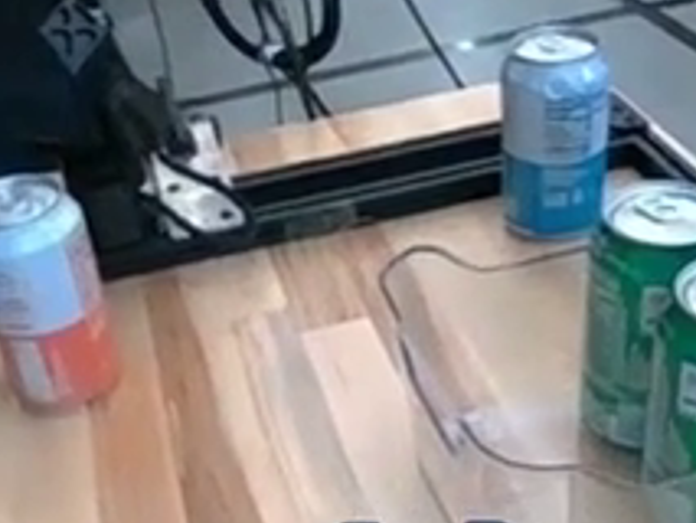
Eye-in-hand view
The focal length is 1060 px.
Could you check if the surface at [423, 429] is closer to the camera than 100 centimeters?
A. No
B. Yes
B.
Depth reading at the surface at [602, 73]?
A. 15.7 centimeters
B. 66.1 centimeters
C. 32.2 centimeters
B.
For the surface at [524, 321] and the surface at [436, 37], whose distance to the camera is larger?
A. the surface at [436, 37]
B. the surface at [524, 321]
A.
